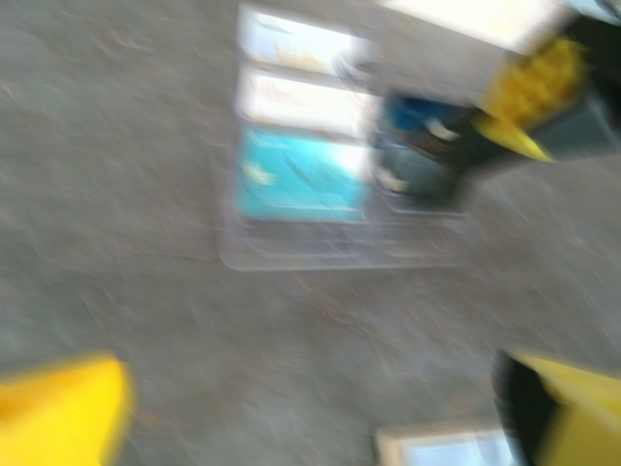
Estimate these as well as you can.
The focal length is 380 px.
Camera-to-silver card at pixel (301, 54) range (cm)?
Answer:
I'd estimate 23.5 cm.
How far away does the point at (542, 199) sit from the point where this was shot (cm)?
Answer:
Approximately 42.5 cm.
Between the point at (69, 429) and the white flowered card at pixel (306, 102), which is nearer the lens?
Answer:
The point at (69, 429) is nearer.
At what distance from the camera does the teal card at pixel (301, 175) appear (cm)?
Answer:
24.7 cm from the camera.
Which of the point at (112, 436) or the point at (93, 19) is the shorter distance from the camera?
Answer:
The point at (112, 436) is the nearer one.
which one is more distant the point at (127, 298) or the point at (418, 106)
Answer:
I think the point at (418, 106).
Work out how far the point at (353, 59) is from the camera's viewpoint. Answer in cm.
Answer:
I'd say 24.8 cm.
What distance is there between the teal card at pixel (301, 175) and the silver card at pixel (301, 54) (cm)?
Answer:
Best guess: 7.4 cm.
